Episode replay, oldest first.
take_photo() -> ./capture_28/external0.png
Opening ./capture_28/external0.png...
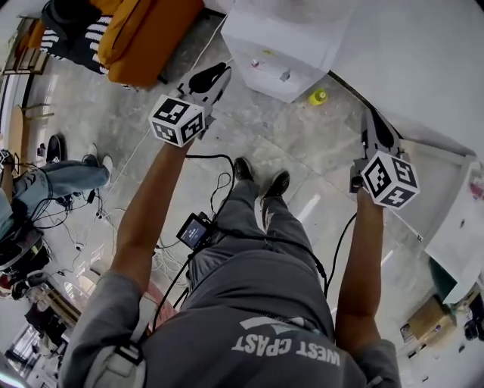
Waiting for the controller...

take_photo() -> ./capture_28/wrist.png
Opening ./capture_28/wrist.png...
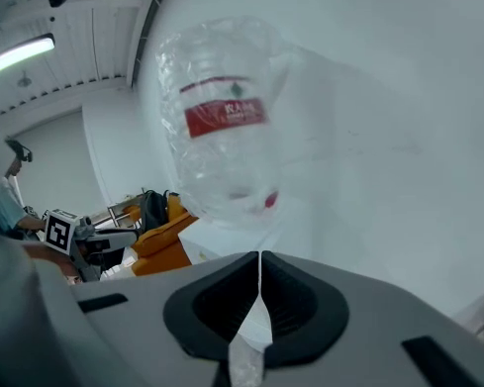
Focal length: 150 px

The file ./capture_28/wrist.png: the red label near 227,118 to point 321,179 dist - 33.6 centimeters
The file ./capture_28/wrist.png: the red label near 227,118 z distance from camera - 27.3 centimeters
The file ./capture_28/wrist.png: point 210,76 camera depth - 24.5 centimeters
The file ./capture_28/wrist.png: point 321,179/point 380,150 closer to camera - Point 380,150
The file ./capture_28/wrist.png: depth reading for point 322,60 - 27.1 centimeters
